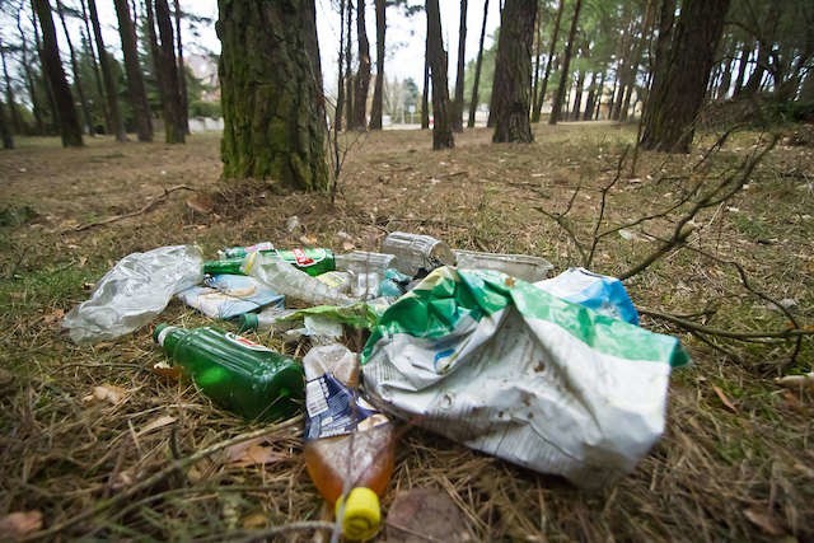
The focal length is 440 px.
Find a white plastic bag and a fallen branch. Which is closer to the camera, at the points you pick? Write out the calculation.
White plastic bag: at (134, 293), depth ~ 94.6 cm
Fallen branch: at (132, 213), depth ~ 158.9 cm
Depths: 94.6 < 158.9
Answer: white plastic bag
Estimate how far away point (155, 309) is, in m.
0.904
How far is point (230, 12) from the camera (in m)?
1.456
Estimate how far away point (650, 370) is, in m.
0.568
